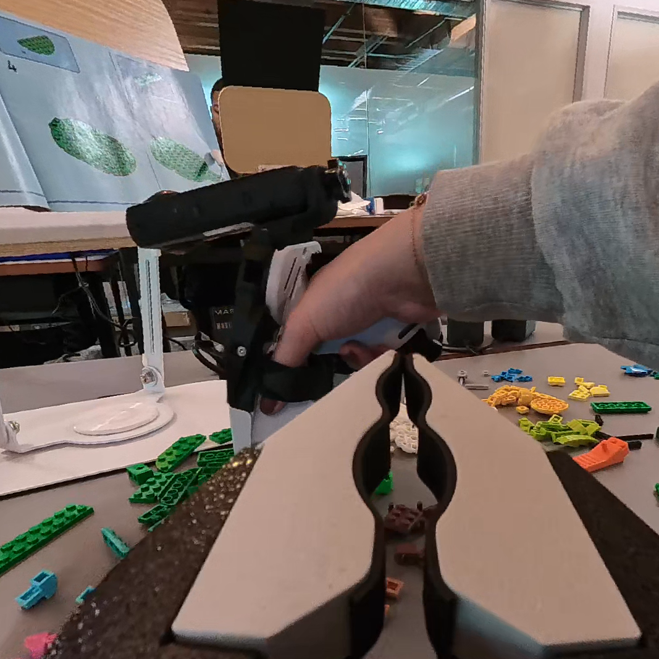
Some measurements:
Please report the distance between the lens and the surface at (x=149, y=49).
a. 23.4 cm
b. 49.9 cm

b. 49.9 cm

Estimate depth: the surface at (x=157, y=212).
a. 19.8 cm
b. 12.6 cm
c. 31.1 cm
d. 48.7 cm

c. 31.1 cm

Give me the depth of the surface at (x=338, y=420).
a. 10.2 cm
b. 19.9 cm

a. 10.2 cm

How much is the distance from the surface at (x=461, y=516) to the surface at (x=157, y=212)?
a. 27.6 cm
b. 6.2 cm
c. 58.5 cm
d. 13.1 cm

a. 27.6 cm

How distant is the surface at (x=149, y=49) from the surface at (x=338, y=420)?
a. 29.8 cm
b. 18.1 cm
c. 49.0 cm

c. 49.0 cm

